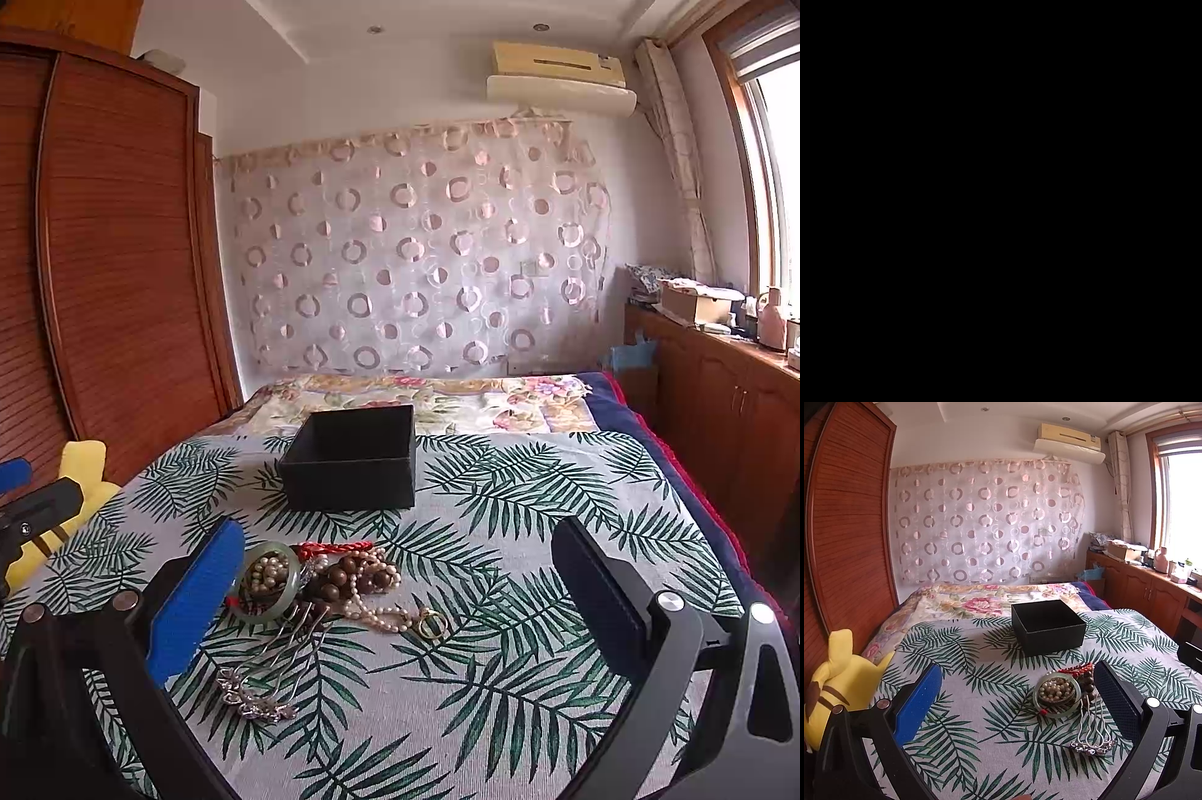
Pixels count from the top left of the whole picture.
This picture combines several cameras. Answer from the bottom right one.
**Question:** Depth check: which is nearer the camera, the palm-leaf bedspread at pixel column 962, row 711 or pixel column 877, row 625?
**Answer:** palm-leaf bedspread at pixel column 962, row 711

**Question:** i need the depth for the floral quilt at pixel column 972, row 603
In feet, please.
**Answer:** 4.3

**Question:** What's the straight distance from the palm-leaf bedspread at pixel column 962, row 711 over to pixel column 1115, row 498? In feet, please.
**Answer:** 8.9

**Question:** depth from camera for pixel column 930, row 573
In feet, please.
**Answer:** 7.1

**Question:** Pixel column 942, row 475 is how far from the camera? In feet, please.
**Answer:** 5.7

